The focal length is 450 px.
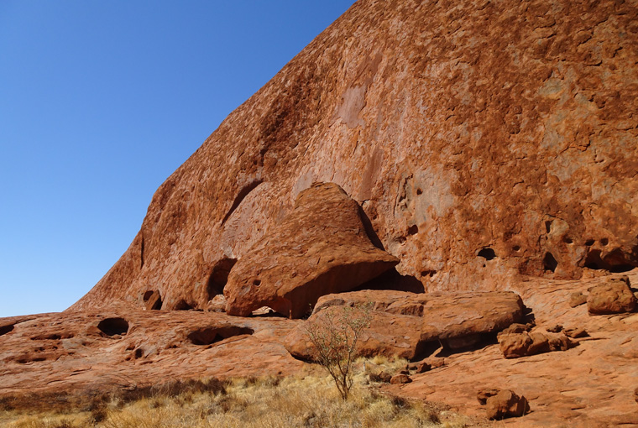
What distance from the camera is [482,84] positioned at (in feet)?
40.2

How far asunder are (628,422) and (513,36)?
1090 cm

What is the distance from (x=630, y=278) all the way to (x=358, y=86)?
37.7 ft

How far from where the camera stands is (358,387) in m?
6.56

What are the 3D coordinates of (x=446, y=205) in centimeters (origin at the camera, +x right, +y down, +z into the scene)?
(335, -23, 1193)

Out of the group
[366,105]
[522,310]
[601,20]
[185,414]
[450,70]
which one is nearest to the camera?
[185,414]

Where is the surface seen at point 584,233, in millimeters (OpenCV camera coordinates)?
(5592, 415, 9523)

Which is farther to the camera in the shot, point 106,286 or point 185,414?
point 106,286

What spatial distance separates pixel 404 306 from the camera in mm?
9211

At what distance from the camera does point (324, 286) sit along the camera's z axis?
39.4 ft

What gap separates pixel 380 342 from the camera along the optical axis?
8.21 m

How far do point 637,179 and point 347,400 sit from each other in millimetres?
7580

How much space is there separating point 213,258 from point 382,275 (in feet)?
30.3

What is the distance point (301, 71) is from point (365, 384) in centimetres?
1735

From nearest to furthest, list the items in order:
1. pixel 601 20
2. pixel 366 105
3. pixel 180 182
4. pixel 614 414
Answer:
pixel 614 414, pixel 601 20, pixel 366 105, pixel 180 182

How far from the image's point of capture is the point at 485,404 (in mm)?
4922

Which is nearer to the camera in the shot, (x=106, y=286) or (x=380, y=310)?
(x=380, y=310)

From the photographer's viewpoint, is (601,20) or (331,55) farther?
(331,55)

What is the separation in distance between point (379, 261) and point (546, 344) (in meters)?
5.92

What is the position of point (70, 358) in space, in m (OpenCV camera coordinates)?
(-6.25, 3.64, 11.36)

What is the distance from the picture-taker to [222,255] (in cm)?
1930

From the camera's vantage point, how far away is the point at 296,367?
28.1 ft

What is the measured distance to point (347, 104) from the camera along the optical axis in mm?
17469
